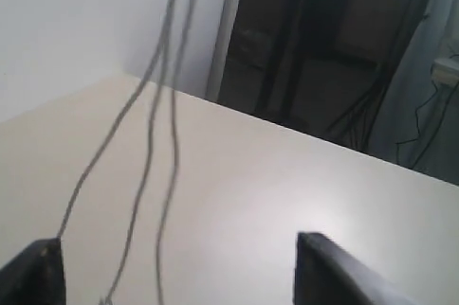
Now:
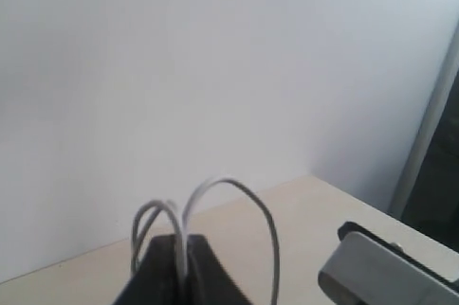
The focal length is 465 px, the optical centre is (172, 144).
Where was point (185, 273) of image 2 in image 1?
on the gripper
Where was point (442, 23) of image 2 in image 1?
out of view
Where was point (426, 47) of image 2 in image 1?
out of view
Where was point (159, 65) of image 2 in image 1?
out of view
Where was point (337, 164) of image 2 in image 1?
[150, 60]
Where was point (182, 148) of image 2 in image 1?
out of view
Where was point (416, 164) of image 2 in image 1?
[223, 60]
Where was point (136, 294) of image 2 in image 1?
on the gripper
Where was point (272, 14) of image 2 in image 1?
out of view
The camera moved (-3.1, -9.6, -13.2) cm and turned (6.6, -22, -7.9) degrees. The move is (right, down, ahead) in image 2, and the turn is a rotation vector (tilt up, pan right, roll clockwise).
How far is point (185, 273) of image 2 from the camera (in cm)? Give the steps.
Match in image 1: it moves with the camera, so can't triangulate
Estimated depth ≈ 9.6 cm
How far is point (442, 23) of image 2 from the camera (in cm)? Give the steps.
Match in image 1: out of view, so can't triangulate
Estimated depth ≈ 114.5 cm
